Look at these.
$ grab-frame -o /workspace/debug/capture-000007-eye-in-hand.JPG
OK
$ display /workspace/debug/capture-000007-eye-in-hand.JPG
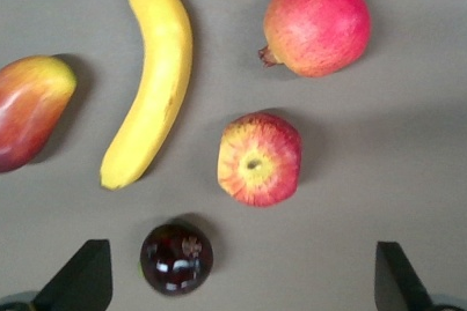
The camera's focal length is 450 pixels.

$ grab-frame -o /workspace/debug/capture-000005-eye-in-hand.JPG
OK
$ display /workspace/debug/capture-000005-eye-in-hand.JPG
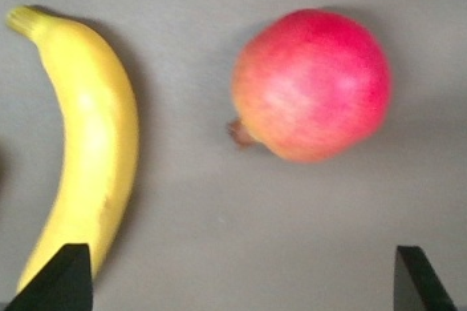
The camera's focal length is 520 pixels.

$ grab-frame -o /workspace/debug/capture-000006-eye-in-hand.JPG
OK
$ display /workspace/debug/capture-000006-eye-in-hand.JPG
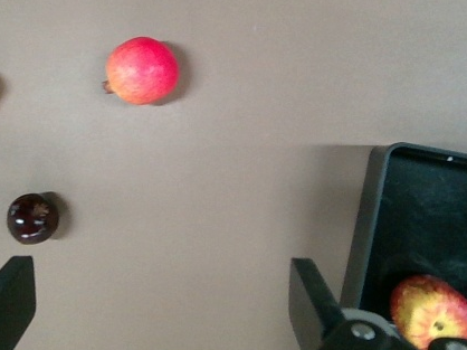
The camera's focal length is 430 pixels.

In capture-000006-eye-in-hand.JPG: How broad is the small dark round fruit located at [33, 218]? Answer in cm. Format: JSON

{"result_cm": 5.9}

